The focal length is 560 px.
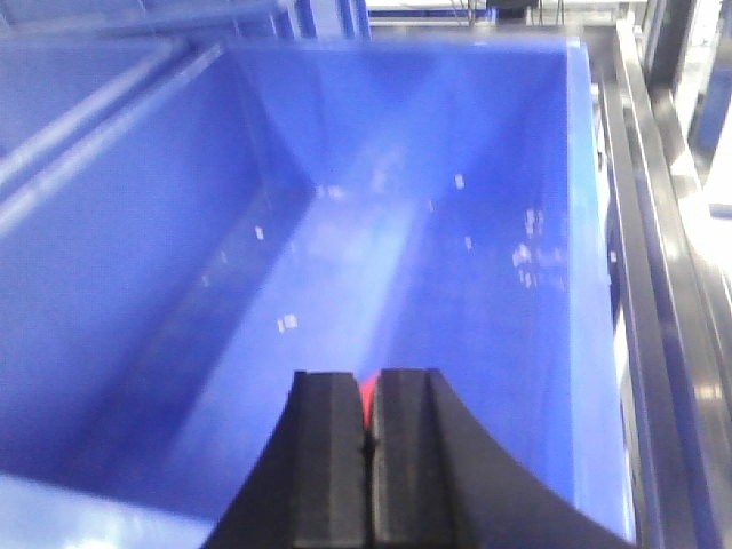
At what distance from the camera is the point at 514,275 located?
0.515 metres

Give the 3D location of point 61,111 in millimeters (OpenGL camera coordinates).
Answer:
(-361, 172, -680)

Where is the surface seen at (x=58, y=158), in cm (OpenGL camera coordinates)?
(-21.2, 6.8, -39.7)

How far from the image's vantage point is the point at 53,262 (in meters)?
0.376

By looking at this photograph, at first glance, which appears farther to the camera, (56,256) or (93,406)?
(93,406)

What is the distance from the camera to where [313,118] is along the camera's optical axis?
0.594m

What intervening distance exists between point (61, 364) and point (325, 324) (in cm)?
19.9

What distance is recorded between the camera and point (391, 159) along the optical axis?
1.973ft

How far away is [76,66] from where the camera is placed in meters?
0.649

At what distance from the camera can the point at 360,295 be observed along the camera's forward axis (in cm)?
51.0

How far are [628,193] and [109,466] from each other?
55.7 cm

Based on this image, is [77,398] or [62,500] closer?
[62,500]

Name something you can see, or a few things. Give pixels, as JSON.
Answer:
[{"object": "red block", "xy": [366, 396]}]

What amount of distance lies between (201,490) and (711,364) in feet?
1.202

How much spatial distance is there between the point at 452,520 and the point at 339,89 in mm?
526

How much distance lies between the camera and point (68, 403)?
400mm

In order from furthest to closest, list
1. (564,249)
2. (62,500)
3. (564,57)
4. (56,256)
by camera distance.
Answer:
1. (564,57)
2. (56,256)
3. (564,249)
4. (62,500)

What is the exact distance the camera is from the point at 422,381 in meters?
0.109
